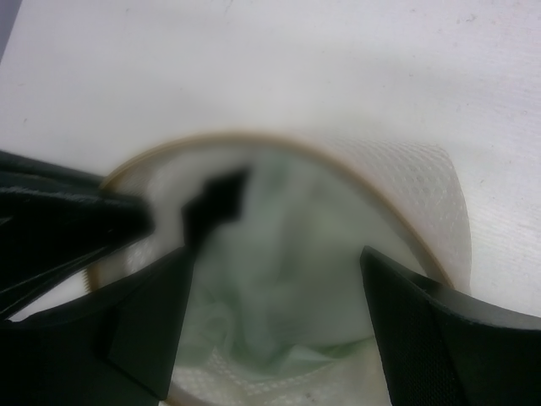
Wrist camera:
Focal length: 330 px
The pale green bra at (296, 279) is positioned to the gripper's right.
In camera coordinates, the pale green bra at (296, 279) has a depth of 0.161 meters.
